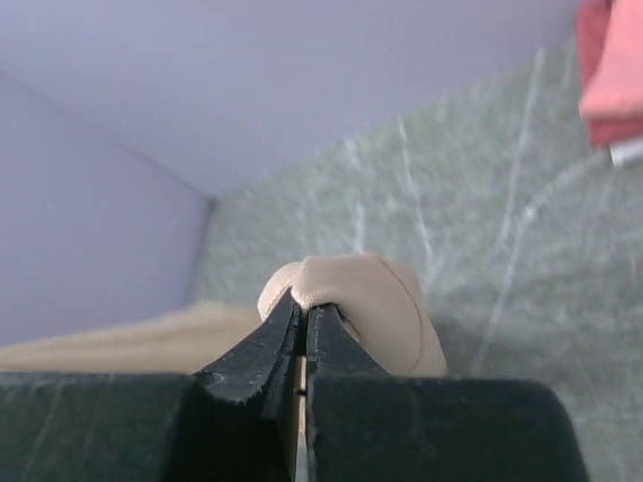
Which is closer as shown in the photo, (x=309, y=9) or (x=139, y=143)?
(x=309, y=9)

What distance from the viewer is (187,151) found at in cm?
99.1

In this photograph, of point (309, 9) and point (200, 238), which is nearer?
point (309, 9)

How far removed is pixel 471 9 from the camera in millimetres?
607

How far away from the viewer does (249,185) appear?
1039 millimetres

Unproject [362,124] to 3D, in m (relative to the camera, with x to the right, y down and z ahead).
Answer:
(0.079, -0.222, 0.839)

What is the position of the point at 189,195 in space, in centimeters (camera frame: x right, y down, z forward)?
(-33.7, -11.7, 112.5)

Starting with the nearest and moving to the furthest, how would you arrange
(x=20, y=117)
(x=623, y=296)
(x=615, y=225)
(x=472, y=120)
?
(x=623, y=296) < (x=615, y=225) < (x=472, y=120) < (x=20, y=117)

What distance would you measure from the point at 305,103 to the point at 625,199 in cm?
53.3

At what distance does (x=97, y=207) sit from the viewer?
93.6cm

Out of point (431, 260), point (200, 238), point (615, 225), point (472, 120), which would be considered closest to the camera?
point (615, 225)

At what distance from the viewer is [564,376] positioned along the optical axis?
1.449 ft

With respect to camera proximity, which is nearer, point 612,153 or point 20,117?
point 612,153

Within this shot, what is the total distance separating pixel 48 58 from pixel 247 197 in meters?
0.46

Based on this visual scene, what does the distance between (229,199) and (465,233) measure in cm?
64.7

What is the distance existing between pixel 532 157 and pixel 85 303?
84.1 centimetres

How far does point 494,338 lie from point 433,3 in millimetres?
456

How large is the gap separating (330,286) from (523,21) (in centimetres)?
63.8

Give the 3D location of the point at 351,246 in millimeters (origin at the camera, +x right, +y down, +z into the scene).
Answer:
(49, 9, 724)

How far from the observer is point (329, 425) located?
3.1 cm

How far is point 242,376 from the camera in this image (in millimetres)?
76

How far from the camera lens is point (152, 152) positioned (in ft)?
3.31

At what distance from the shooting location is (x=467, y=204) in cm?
61.1
